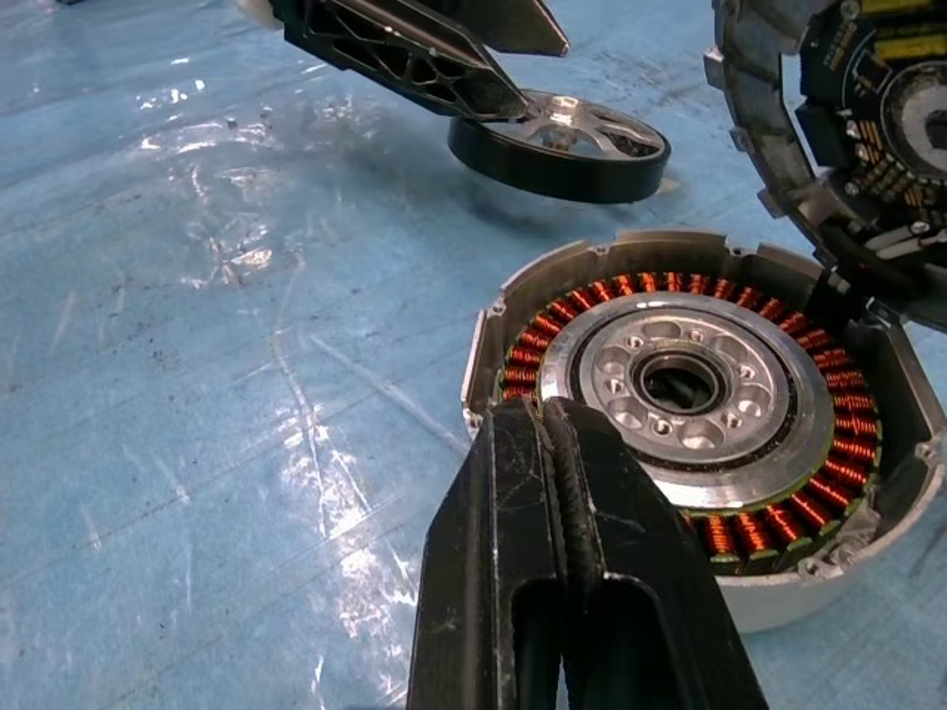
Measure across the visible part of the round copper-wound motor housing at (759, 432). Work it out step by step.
Real size ≈ 9.2 cm
Endpoints: (529, 264), (901, 536)
Size in pixels = sqrt((901 - 529)^2 + (536 - 264)^2) = 461 px
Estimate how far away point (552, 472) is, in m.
0.07
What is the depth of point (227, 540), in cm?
14.2
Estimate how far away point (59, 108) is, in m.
0.35
